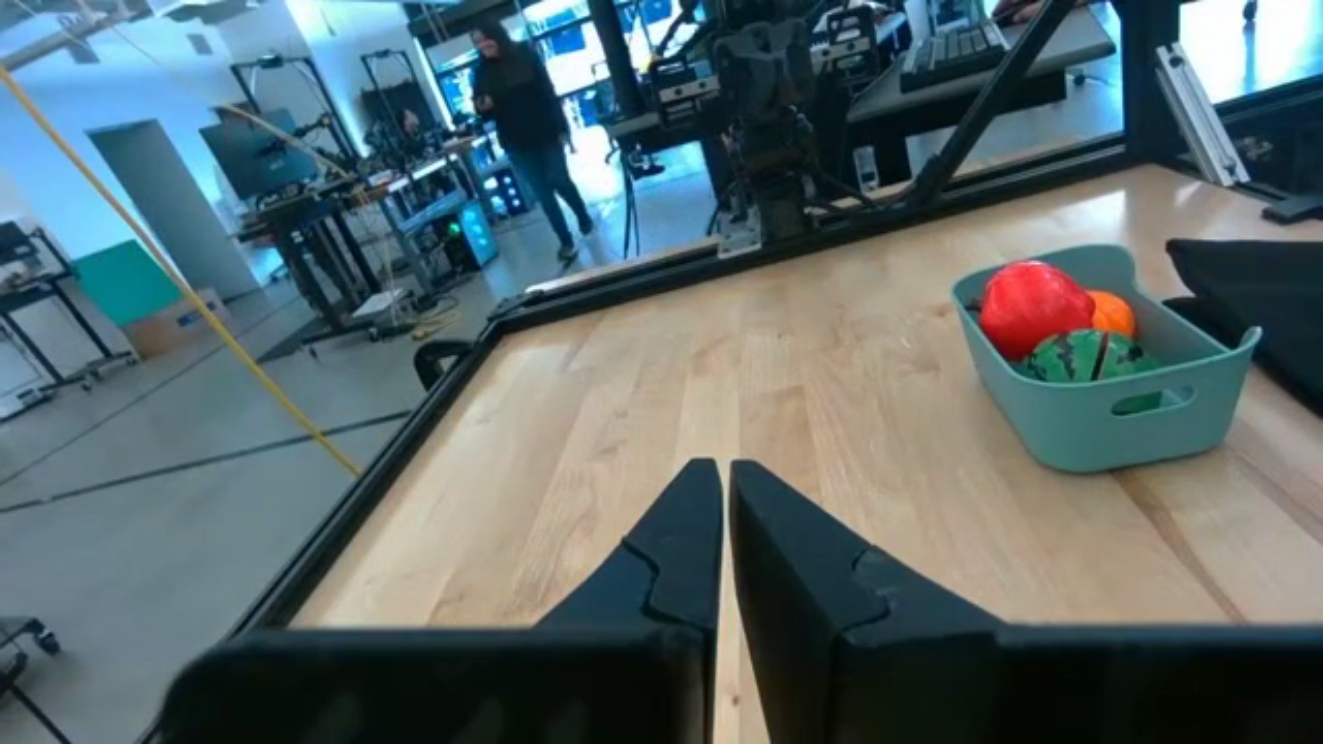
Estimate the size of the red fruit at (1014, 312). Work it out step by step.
Real size ≈ 5.4 cm
Opposite edges: (982, 328), (1075, 283)
Size in pixels = √((1075 − 982)² + (328 − 283)²) = 103 px
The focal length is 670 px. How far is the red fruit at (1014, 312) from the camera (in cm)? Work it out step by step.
Distance = focal length × real size / size in pixels = 670 × 5.4 / 103 = 35.1 cm
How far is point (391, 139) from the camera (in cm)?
454.7
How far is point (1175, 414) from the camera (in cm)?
29.1
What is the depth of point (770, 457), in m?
0.435
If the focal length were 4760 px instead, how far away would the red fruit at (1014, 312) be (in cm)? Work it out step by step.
Distance = focal length × real size / size in pixels = 4760 × 5.4 / 103 = 249.6 cm
